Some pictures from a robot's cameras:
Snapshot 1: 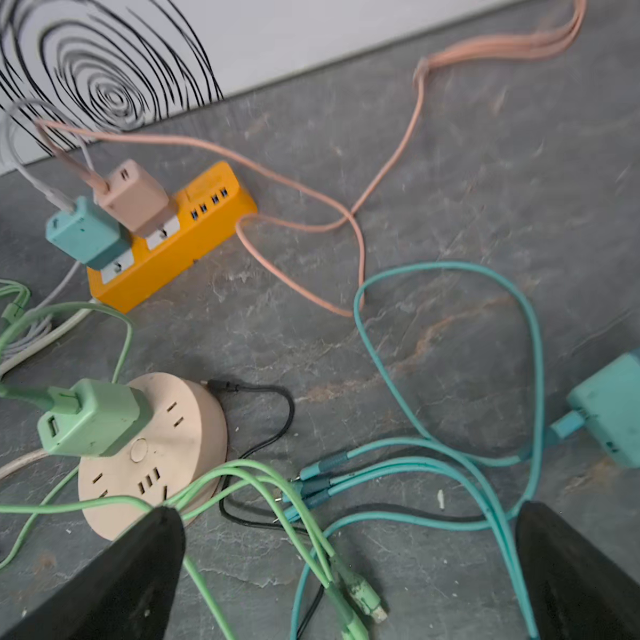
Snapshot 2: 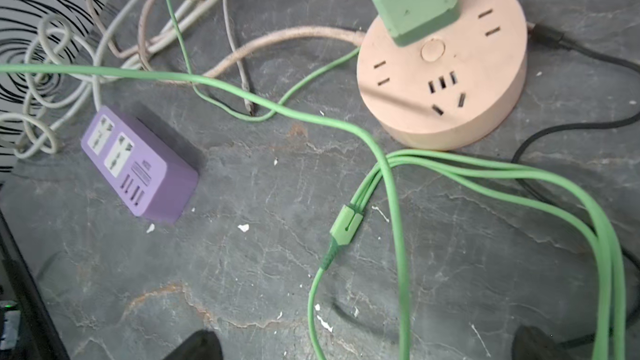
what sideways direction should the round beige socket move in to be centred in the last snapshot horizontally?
left
